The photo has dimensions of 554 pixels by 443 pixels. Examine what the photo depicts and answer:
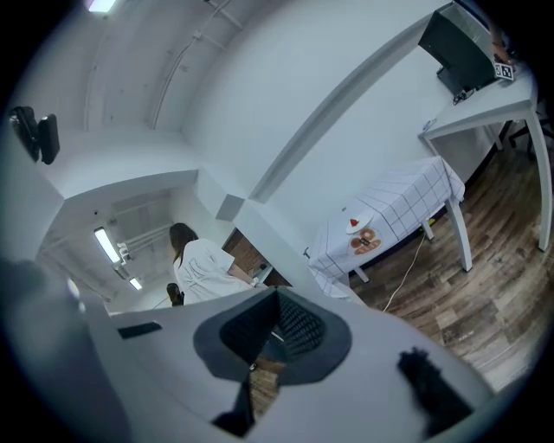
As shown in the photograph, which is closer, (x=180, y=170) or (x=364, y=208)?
(x=364, y=208)

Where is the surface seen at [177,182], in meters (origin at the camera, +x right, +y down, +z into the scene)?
(-1.154, -0.441, 1.250)

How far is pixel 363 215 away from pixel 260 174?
95.6 cm

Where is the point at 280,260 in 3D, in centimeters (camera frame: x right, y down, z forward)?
(1.5, 43.7, 140.7)

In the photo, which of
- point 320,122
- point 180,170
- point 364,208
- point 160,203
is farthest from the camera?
point 160,203

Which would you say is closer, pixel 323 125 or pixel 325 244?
pixel 325 244

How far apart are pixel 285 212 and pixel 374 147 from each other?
103.1 cm

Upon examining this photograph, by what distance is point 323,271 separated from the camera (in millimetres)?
628

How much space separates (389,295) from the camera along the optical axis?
75.0 centimetres

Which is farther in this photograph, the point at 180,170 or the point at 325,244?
the point at 180,170

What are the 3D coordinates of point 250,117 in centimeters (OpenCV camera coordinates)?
(-27.1, -100.8, 105.2)

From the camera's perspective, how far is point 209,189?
1.310 metres

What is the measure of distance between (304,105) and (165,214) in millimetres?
3327

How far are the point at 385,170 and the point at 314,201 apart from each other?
68.7 centimetres

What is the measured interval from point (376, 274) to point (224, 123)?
2215 millimetres

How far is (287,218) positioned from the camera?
1395 mm

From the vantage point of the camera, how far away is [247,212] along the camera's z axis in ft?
4.512

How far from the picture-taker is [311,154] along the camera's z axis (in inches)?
42.79

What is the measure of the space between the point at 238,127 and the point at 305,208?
1086 mm

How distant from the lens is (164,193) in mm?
2117

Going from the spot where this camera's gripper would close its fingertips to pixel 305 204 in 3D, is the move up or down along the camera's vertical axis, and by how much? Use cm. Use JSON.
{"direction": "up", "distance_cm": 21.8}

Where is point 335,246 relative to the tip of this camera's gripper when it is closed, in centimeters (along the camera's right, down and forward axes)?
(27.3, 6.3, 47.2)

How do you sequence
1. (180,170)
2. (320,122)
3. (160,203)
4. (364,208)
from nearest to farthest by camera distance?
(364,208) < (320,122) < (180,170) < (160,203)

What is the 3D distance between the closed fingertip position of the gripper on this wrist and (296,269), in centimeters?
134.3

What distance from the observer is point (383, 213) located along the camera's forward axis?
0.442 m

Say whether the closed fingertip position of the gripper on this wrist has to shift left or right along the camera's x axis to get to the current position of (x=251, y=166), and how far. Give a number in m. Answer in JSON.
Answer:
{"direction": "left", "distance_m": 0.261}

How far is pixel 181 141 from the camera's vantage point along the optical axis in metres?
1.440
